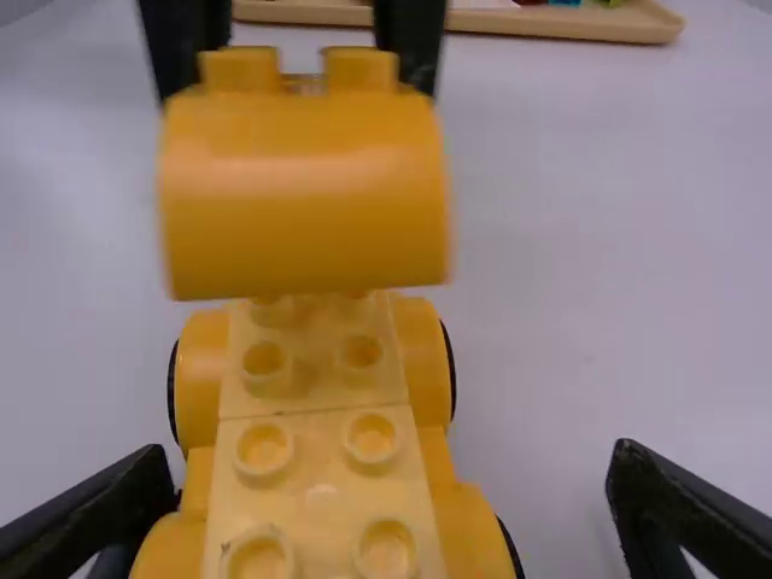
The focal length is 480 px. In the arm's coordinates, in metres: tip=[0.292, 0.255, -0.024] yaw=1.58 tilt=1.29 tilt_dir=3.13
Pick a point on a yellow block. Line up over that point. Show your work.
Yellow block: pixel (304, 186)
Where the gripper would land: (390, 468)
Offset right in the picture ≈ -0.013 m
Offset up in the picture ≈ -0.003 m
Picture right, in the arm's axes = (cos(yaw), sin(yaw)) = (cos(1.58), sin(1.58)) = (-0.009, 1.000)
Picture up, in the arm's axes = (-sin(yaw), cos(yaw)) = (-1.000, -0.009)
Move = offset right * picture right + offset up * picture up = -0.013 * (-0.009, 1.000) + (-0.003) * (-1.000, -0.009) = (0.003, -0.013) m
Goal = tip + move = (0.292, 0.255) + (0.003, -0.013) = (0.295, 0.242) m
Length of the move = sqrt(0.003^2 + (-0.013)^2) = 0.013 m
Lined up before the move (within 0.02 m)? 0.013 < 0.02, so yes
